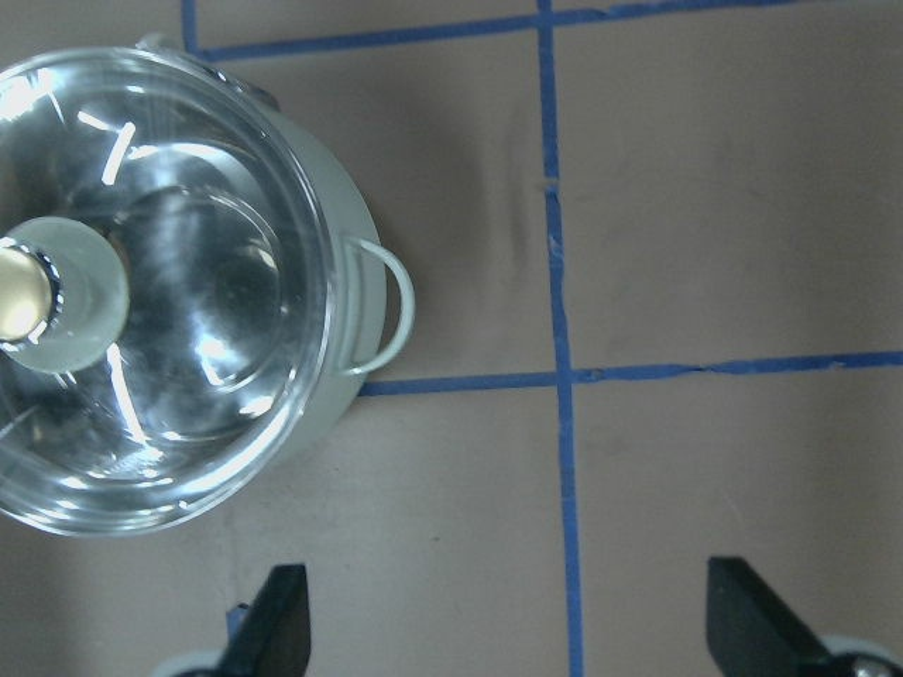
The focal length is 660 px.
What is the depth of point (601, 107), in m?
0.42
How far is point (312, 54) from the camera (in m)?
0.44
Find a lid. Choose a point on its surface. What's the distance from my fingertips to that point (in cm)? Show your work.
Where the fingertips would meet: pixel (502, 574), depth ≈ 16.0 cm
Lid: pixel (227, 323), depth ≈ 41.2 cm
Forward = object depth - fingertip depth = 41.2 - 16.0 = 25.2 cm
Right of the fingertips ≈ -15.4 cm
Down from the fingertips ≈ -6.7 cm
Distance = √(forward² + right² + down²) = √(25.2² + (-15.4)² + (-6.7)²) = 30.3 cm
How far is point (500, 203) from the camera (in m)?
0.43
